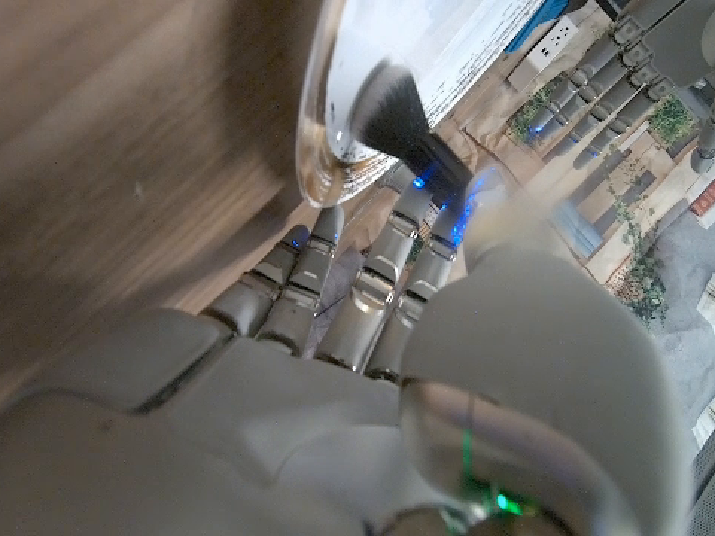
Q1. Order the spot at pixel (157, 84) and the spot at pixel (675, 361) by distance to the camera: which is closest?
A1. The spot at pixel (157, 84).

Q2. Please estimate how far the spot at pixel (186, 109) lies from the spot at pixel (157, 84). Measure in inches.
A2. ~0.4 inches.

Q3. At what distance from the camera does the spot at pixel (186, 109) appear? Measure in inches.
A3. ~2.8 inches.

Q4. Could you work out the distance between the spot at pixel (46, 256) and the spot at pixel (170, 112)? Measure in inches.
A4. ~1.5 inches.

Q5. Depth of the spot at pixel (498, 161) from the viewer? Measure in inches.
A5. ~29.4 inches.

